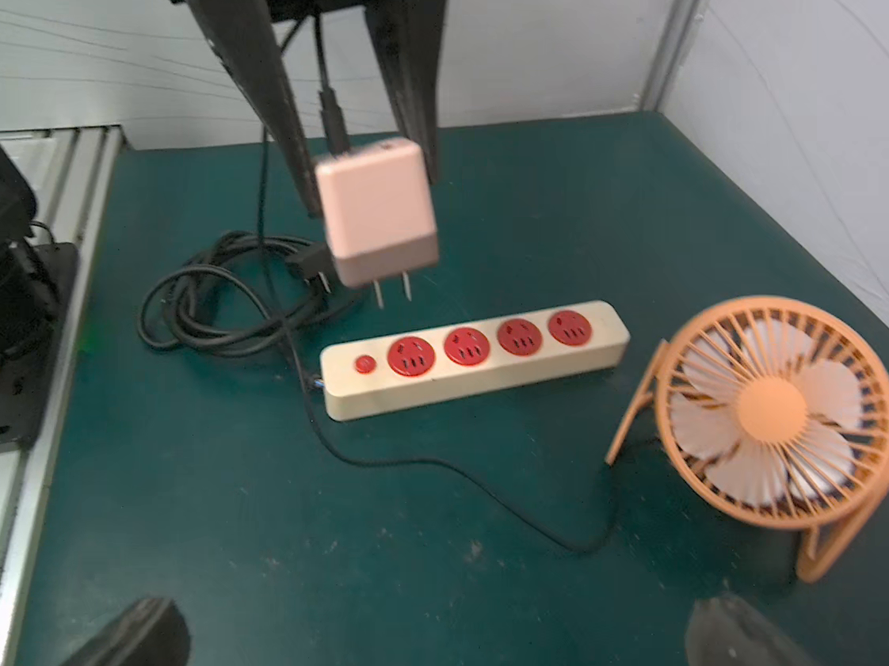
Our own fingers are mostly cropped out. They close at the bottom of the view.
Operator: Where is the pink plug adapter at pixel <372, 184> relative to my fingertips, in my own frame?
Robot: 0.021 metres left, 0.046 metres up, 0.127 metres forward.
